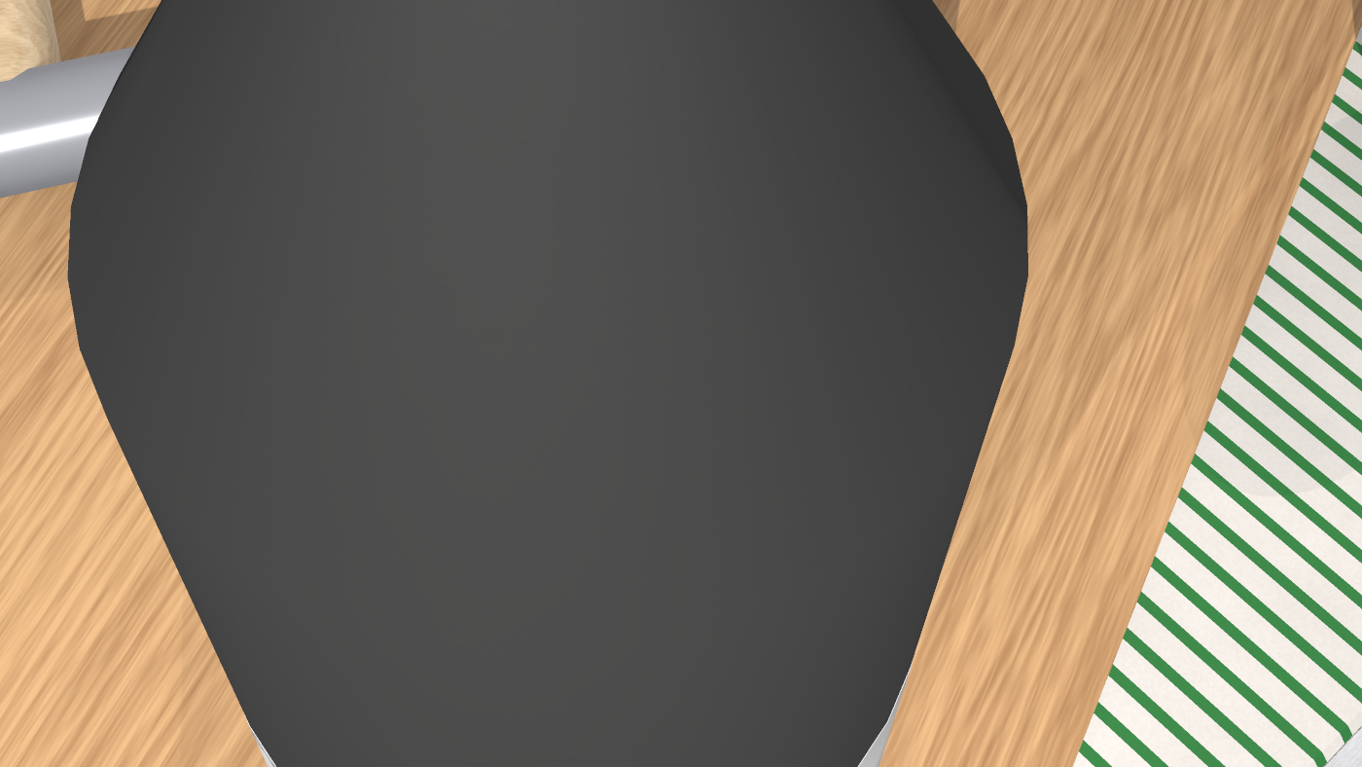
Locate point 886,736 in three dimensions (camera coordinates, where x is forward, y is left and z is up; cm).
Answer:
(26.5, -2.6, -4.5)

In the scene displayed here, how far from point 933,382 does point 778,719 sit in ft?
0.143

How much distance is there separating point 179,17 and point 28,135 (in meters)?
0.303

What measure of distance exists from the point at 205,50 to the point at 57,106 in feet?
1.019

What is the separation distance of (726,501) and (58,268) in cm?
32.9

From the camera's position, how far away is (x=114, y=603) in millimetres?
420

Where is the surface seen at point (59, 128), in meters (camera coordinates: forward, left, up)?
(0.449, 0.135, 0.055)

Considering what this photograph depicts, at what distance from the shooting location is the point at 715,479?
16.3 centimetres

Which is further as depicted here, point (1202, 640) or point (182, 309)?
point (1202, 640)

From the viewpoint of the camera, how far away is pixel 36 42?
462 millimetres

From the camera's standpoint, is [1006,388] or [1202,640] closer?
[1202,640]

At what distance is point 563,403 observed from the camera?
0.156 metres

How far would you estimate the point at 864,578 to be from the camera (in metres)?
0.181

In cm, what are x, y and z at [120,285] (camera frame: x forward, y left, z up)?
(17.3, 4.7, 0.8)

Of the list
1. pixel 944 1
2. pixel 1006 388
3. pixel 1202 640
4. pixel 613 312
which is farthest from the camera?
pixel 944 1

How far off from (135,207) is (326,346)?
0.025 meters

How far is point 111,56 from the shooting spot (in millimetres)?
456

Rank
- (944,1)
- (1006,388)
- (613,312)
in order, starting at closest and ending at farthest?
1. (613,312)
2. (1006,388)
3. (944,1)

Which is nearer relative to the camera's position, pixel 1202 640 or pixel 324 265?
pixel 324 265

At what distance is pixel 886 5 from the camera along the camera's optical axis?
0.163m

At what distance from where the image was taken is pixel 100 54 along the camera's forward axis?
1.502 ft

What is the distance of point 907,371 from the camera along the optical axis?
0.557ft

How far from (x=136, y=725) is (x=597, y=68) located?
0.979 feet
